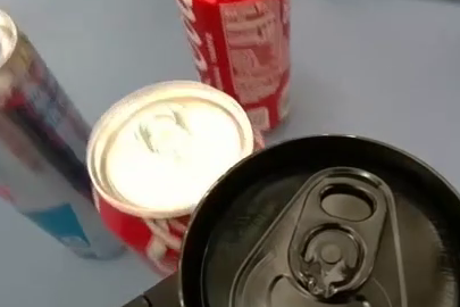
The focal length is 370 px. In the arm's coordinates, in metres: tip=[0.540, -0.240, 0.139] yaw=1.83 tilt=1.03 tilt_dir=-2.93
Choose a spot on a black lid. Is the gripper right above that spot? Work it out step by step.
Black lid: at (334, 267)
Where the gripper would land: (319, 266)
Gap right in the picture ~ -0.003 m
Gap up in the picture ~ -0.020 m
Picture right, in the arm's axes = (cos(yaw), sin(yaw)) = (cos(1.83), sin(1.83)) = (-0.256, 0.967)
Picture up, in the arm's axes = (-sin(yaw), cos(yaw)) = (-0.967, -0.256)
Move = gap right * picture right + gap up * picture up = -0.003 * (-0.256, 0.967) + (-0.020) * (-0.967, -0.256) = (0.020, 0.002) m
New position = tip + move = (0.540, -0.240) + (0.020, 0.002) = (0.560, -0.238) m
Distance to move = sqrt(0.020**2 + 0.002**2) = 0.02010 m
Lined up (within 0.02 m)? 0.02010 >= 0.02, so no
